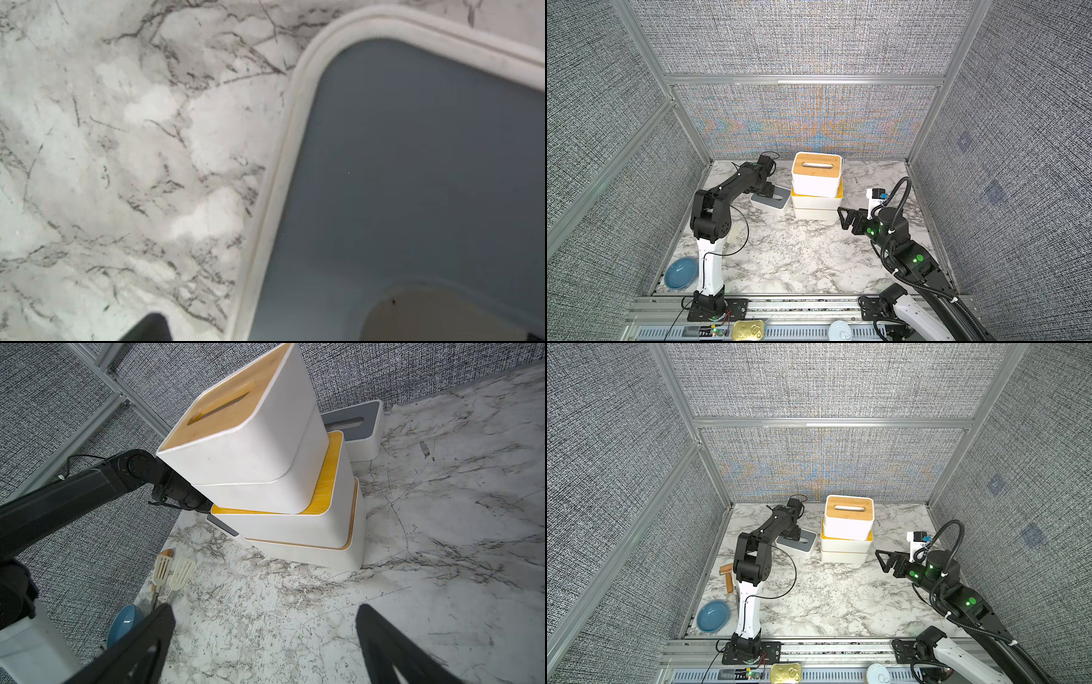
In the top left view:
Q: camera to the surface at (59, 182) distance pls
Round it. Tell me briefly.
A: In camera coordinates, the surface at (59, 182) has a depth of 20 cm.
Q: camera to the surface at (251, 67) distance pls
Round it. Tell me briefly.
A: In camera coordinates, the surface at (251, 67) has a depth of 14 cm.
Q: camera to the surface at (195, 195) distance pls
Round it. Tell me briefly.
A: In camera coordinates, the surface at (195, 195) has a depth of 17 cm.
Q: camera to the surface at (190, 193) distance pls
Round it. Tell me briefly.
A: In camera coordinates, the surface at (190, 193) has a depth of 17 cm.
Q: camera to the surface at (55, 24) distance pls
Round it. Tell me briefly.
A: In camera coordinates, the surface at (55, 24) has a depth of 17 cm.
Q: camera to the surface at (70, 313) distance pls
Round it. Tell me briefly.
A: In camera coordinates, the surface at (70, 313) has a depth of 22 cm.
